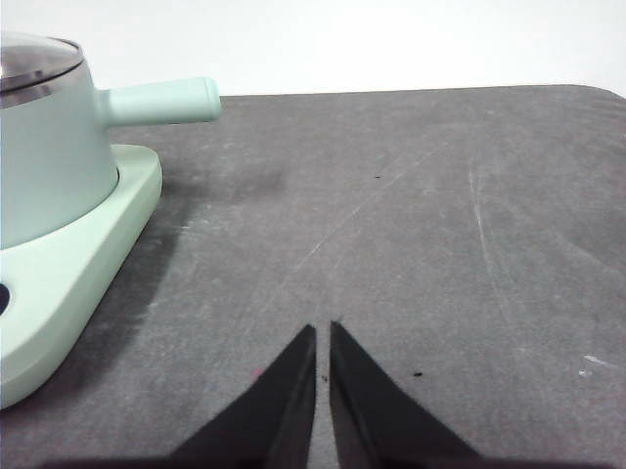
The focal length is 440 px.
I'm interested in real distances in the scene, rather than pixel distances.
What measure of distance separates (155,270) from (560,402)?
282mm

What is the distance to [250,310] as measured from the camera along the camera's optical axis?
0.301m

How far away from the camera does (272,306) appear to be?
11.95 inches

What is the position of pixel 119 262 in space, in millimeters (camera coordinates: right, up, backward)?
(-138, -20, -303)

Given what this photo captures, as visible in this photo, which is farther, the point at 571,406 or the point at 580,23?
the point at 580,23

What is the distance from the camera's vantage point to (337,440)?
0.352ft

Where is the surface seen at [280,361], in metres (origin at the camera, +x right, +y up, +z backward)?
(-0.009, -0.029, -0.098)

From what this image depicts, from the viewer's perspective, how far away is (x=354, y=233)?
377 millimetres

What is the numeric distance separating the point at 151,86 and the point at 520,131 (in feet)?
1.452

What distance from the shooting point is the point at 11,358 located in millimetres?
204

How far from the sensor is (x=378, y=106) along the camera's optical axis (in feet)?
2.131

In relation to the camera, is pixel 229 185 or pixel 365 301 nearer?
pixel 365 301

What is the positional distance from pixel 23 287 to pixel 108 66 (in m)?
0.555

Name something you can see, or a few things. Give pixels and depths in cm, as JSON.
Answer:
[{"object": "dark tabletop", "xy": [441, 215], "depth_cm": 39.7}]

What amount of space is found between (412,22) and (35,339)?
630 millimetres

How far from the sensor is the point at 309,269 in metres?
0.337

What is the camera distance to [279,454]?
71 mm

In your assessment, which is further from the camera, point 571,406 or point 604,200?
point 604,200
